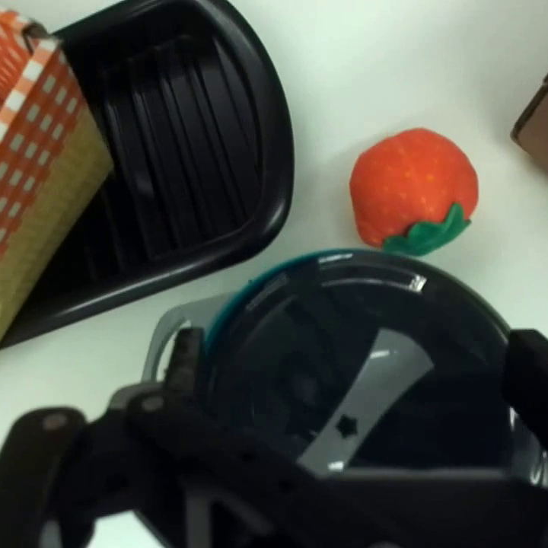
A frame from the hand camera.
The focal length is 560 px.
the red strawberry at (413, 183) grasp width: 5.5 centimetres
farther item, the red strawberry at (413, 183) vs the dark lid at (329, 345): The red strawberry
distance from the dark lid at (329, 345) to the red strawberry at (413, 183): 9.0 centimetres
